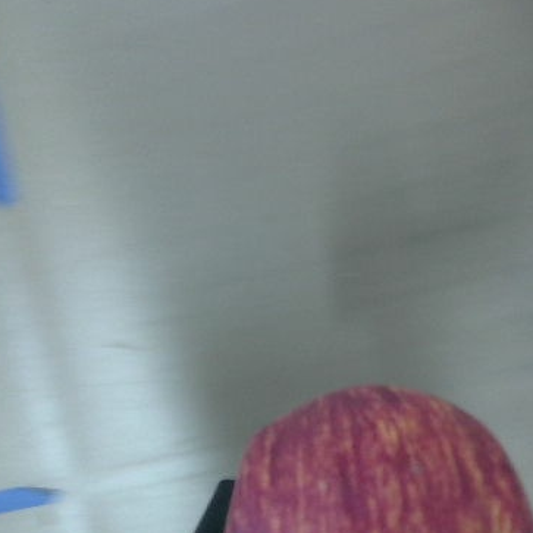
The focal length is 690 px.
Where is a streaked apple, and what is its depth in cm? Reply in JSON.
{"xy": [382, 530], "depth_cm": 10.5}
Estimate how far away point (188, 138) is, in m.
0.261
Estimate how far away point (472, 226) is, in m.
0.262
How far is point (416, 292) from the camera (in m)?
0.268
